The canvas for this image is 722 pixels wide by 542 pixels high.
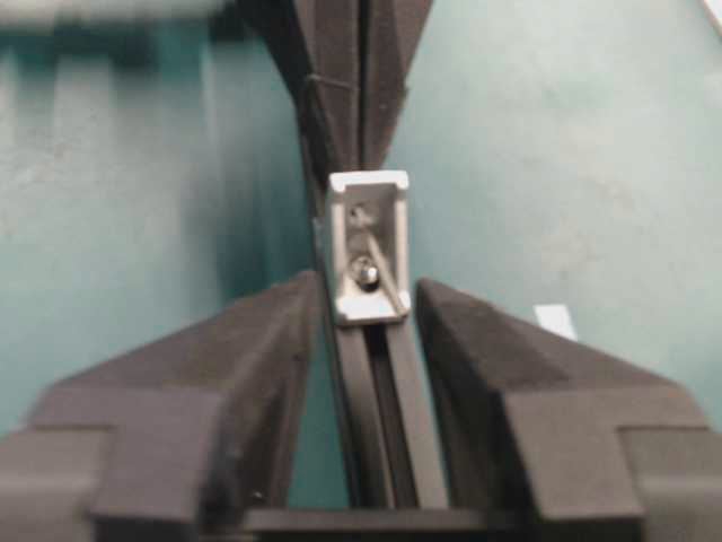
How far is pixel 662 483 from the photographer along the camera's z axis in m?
0.068

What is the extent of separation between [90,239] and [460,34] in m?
0.182

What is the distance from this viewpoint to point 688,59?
324 mm

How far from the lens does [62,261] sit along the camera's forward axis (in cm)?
22.3

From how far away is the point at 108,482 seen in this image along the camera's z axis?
0.068m

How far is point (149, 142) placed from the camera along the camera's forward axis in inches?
10.05

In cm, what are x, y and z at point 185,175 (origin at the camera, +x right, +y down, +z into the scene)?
(-5.7, -3.1, 24.9)

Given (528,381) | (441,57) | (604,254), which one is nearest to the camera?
(528,381)

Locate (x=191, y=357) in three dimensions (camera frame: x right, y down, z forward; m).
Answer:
(-0.022, 0.013, 0.101)

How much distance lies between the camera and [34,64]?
271 mm

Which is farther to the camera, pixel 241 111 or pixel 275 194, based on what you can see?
pixel 241 111

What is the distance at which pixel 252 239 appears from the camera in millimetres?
236

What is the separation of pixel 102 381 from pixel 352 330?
3.79 inches

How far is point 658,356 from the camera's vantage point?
230mm

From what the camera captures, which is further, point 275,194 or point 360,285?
point 275,194

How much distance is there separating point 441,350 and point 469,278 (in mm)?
109

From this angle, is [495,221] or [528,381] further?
[495,221]

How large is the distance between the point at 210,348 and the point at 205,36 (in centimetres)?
21.7

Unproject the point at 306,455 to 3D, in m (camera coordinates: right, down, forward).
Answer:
(-0.012, 0.052, 0.197)

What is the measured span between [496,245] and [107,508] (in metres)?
0.199

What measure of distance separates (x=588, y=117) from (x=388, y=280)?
0.503 ft

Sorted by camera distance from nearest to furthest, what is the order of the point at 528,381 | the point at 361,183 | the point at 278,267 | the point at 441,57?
the point at 528,381, the point at 361,183, the point at 278,267, the point at 441,57

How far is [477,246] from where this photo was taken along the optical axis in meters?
0.247
